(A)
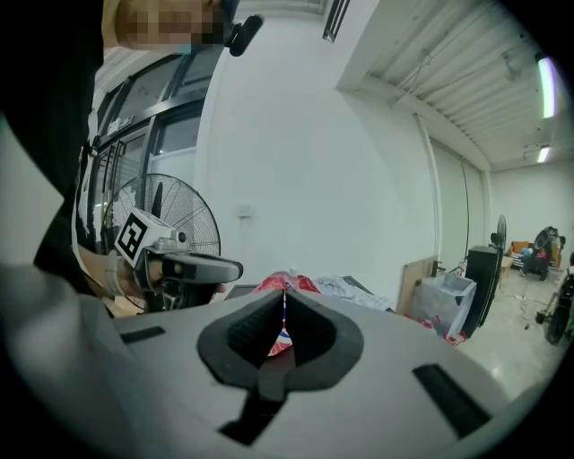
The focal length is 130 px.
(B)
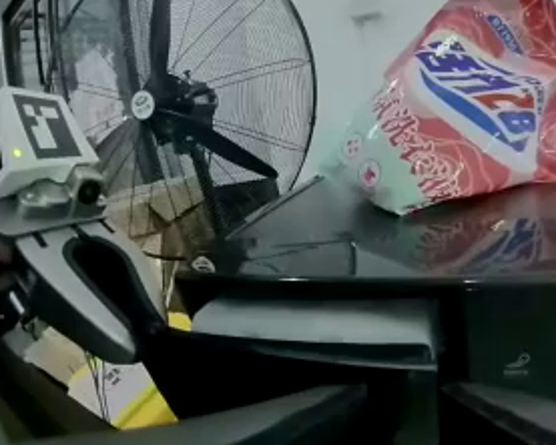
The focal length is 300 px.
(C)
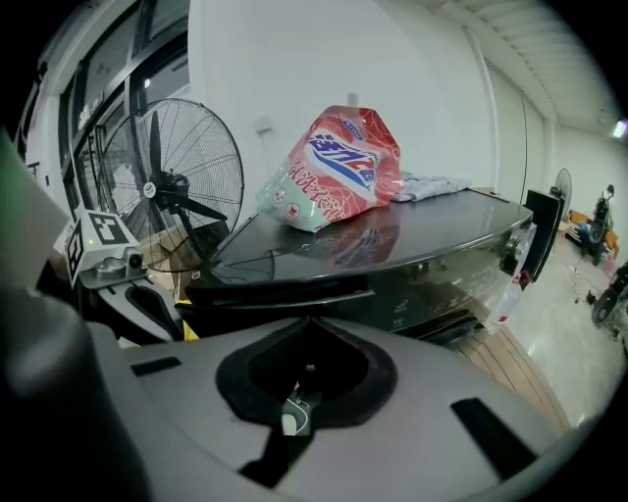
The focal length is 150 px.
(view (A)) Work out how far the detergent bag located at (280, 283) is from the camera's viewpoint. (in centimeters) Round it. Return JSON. {"result_cm": 33}
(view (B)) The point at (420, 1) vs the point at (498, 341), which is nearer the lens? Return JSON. {"result": "point at (498, 341)"}
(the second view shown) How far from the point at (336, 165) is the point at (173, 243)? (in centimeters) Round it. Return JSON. {"result_cm": 108}
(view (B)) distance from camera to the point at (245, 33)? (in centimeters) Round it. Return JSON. {"result_cm": 69}
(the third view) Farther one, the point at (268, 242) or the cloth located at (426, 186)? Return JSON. {"result": "cloth located at (426, 186)"}
